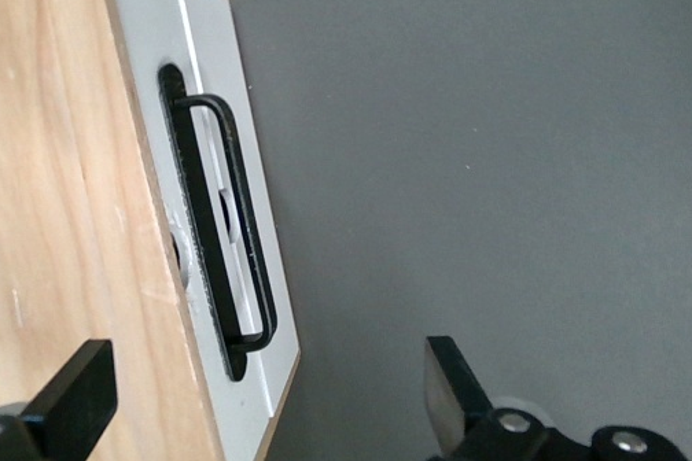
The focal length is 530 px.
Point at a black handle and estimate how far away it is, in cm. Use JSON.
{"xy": [180, 103], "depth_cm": 31.0}
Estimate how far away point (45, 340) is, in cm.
30.5
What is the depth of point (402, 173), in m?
0.462
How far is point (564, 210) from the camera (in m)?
0.444
